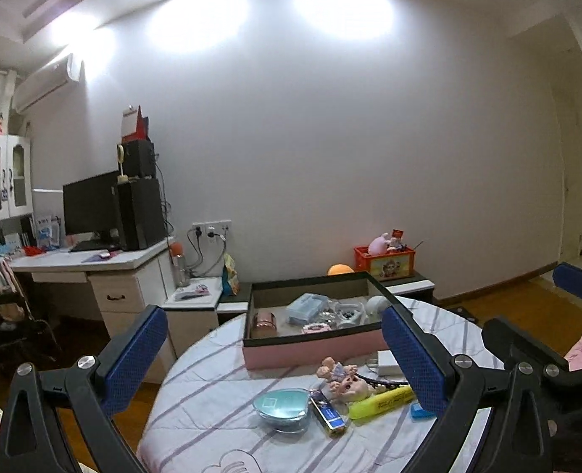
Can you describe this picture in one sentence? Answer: A robot's gripper faces a white table holding several small objects and an open brown box of items, in a room with a desk, a monitor and a plain pale wall.
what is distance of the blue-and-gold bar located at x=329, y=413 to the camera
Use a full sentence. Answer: From the viewpoint of this photo, the blue-and-gold bar located at x=329, y=413 is 250 mm away.
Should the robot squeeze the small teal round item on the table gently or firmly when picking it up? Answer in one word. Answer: Gently
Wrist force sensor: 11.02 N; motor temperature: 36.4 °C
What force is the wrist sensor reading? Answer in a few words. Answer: 11.02 N
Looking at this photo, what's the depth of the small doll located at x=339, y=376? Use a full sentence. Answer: The small doll located at x=339, y=376 has a depth from the camera of 289 mm.
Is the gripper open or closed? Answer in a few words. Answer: It is open.
